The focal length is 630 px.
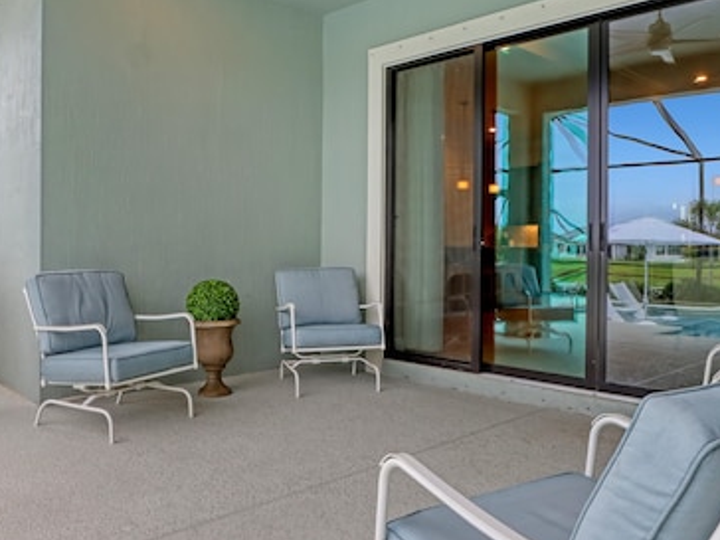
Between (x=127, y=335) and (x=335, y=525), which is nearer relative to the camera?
(x=335, y=525)

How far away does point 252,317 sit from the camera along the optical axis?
5286 mm

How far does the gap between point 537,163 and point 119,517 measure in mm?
3468

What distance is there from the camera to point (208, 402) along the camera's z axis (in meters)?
4.34

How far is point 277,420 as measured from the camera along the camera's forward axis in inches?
155

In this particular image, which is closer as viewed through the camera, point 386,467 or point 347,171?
point 386,467

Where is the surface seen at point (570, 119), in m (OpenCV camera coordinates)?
(1.47, -1.05, 4.27)

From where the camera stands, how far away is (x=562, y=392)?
4.18m

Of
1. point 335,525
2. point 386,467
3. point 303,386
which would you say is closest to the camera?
point 386,467

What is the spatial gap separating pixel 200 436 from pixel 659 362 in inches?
112

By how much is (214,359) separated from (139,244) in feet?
3.36

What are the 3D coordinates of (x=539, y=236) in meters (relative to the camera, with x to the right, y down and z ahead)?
(1.30, -0.25, 4.52)

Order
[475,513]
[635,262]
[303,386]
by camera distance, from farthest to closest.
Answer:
[303,386], [635,262], [475,513]

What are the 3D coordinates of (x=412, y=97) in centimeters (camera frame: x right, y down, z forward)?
(44, -145, 516)

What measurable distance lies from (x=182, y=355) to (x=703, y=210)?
3.28 metres

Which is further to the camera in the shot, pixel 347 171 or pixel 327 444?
pixel 347 171

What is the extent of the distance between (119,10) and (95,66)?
0.46m

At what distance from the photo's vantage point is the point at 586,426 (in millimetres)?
3809

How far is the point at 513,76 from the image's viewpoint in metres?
4.62

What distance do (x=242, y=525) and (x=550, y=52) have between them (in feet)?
11.9

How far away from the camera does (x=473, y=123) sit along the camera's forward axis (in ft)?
15.5

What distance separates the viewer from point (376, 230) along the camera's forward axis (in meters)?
5.21

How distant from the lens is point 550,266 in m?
4.46
